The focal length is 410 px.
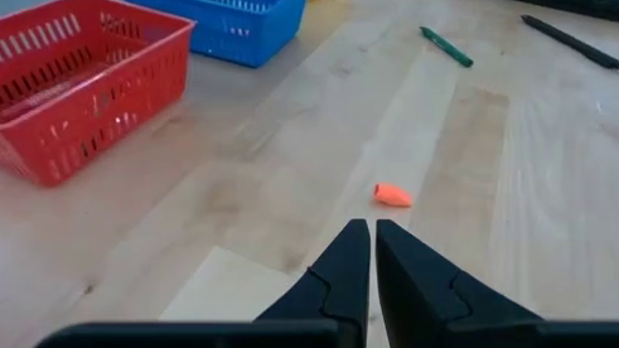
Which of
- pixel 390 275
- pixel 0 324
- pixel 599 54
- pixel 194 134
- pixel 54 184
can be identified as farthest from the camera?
pixel 599 54

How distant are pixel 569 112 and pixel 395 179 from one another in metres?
0.194

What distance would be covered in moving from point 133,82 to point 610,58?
465 mm

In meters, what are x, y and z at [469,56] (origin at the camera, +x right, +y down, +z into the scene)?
(0.167, -0.123, 0.412)

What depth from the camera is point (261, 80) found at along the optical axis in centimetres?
35.7

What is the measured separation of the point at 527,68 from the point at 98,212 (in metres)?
0.400

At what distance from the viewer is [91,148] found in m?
0.263

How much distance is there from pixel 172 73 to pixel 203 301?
176mm

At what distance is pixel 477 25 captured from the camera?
472 millimetres

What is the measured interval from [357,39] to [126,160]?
265 millimetres

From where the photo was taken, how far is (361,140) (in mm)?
300

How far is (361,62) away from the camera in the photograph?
39.1 centimetres

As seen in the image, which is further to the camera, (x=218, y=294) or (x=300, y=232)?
(x=300, y=232)

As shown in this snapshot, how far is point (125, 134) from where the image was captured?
0.944 ft

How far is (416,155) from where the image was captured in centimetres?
29.0

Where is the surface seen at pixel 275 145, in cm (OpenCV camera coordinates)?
(-2.4, -2.0, 29.1)

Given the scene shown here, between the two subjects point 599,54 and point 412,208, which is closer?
point 412,208

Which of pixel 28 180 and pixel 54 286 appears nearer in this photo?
pixel 54 286

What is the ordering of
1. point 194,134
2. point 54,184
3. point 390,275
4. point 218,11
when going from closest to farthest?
1. point 390,275
2. point 54,184
3. point 194,134
4. point 218,11

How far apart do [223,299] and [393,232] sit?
0.432 feet

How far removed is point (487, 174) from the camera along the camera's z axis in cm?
27.8

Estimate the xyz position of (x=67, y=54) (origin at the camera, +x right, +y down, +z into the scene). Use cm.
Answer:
(-18.8, -9.3, 32.8)

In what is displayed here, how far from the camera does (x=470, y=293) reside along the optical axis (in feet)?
0.212
